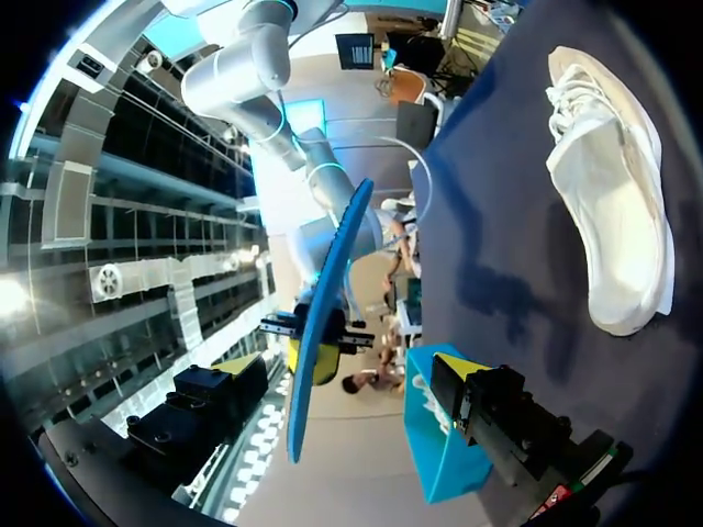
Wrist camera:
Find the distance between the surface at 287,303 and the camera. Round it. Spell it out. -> two hundred fifty-two centimetres
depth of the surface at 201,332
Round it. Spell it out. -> four hundred fifty-one centimetres
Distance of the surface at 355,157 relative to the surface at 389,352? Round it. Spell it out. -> one hundred ninety-two centimetres
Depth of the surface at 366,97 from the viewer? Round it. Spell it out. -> one hundred eighty-two centimetres
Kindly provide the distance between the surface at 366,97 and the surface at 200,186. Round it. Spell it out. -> four hundred fourteen centimetres
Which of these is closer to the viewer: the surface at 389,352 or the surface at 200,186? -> the surface at 389,352
